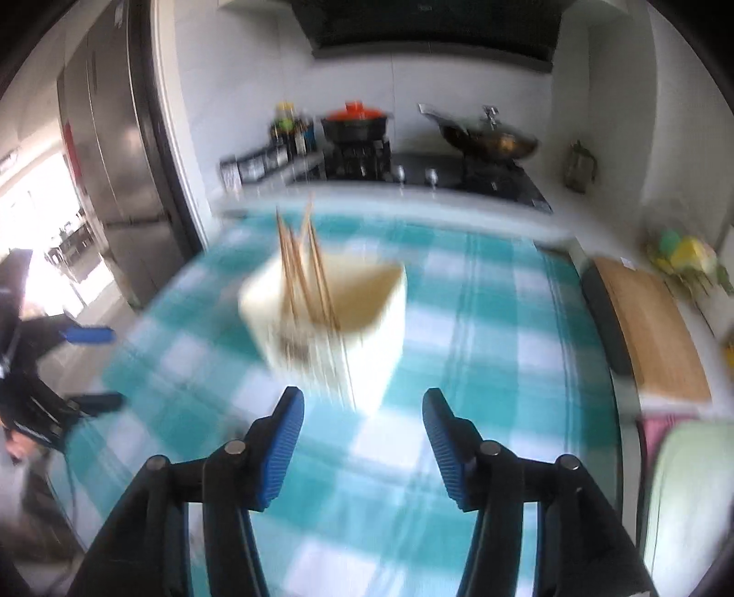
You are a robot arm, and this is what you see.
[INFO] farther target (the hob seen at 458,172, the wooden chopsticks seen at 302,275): the hob
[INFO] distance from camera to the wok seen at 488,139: 57.9 centimetres
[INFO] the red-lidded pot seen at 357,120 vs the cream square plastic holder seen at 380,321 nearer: the cream square plastic holder
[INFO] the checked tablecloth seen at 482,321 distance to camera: 41.5 centimetres
